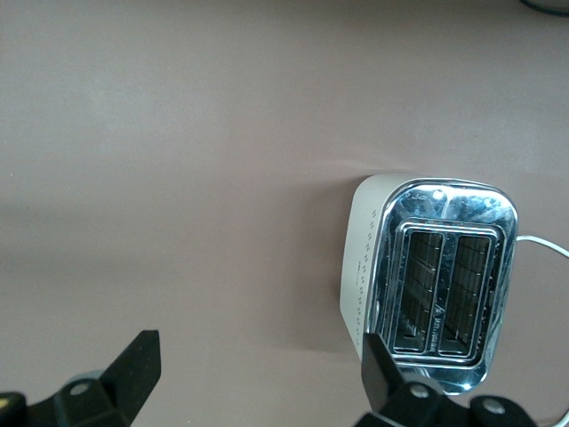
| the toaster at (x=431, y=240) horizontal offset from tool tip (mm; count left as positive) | -175 |
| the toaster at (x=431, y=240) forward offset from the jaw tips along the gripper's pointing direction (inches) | 8.7 |
